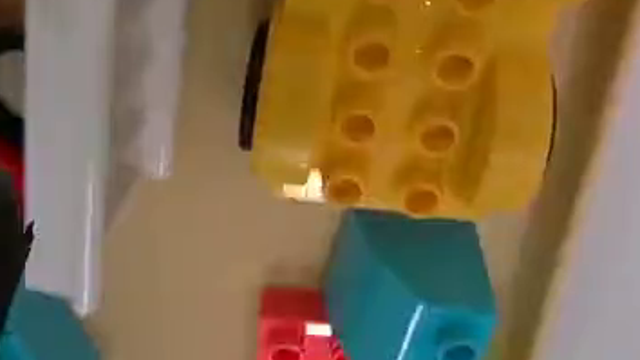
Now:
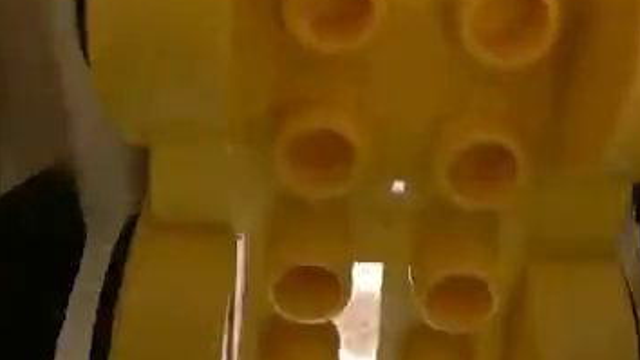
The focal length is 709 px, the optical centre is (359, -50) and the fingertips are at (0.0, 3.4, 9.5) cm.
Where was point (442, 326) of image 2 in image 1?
[444, 84]
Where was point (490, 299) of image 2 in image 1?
[473, 69]
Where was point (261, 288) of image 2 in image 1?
[343, 59]
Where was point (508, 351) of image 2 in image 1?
[480, 106]
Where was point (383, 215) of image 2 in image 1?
[417, 21]
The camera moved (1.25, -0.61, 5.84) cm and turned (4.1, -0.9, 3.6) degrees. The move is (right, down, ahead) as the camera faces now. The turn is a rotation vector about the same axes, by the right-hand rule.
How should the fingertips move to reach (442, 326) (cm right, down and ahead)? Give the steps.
Same point in image 1: (444, 84)
Lens distortion: small
Without the rotation = (444, 84) rotated by (-4.1, 0.9, -3.6) degrees = (467, 132)
Parallax in y = 132 - 326 = -194 px
Pixels from centre = 132 - (-50) = 182 px
Depth = (focal length * move down - pixels from centre * move ahead) / parallax = (709 * (-0.61) - 182 * 5.84) / (-194) = (-432.49 - 1062.88) / (-194) = -1495.37 / (-194) = 7.7 cm
Right of the camera = (x - centre x) * depth / focal length = (442 - 359) * 7.7 / 709 = 0.9 cm
Down from the camera = (y - centre y) * depth / focal length = (326 - (-50)) * 7.7 / 709 = 4.1 cm
From the fingertips = (right, down, depth) - fingertips = (0.9, 4.1, 7.7) - (0.0, 3.4, 9.5) = (0.9, 0.7, -1.8) cm
Between the fingers? yes
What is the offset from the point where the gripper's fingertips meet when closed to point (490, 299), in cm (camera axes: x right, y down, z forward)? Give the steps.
Same point in image 1: (473, 69)
Lens distortion: small
Without the rotation = (473, 69) rotated by (-4.1, 0.9, -3.6) degrees = (495, 114)
Parallax in y = 114 - 299 = -185 px
Pixels from centre = 114 - (-50) = 164 px
Depth = (focal length * move down - pixels from centre * move ahead) / parallax = (709 * (-0.61) - 164 * 5.84) / (-185) = (-432.49 - 957.76) / (-185) = -1390.25 / (-185) = 7.5 cm
Right of the camera = (x - centre x) * depth / focal length = (490 - 359) * 7.5 / 709 = 1.4 cm
Down from the camera = (y - centre y) * depth / focal length = (299 - (-50)) * 7.5 / 709 = 3.7 cm
From the fingertips = (right, down, depth) - fingertips = (1.4, 3.7, 7.5) - (0.0, 3.4, 9.5) = (1.4, 0.3, -2.0) cm
Between the fingers? yes
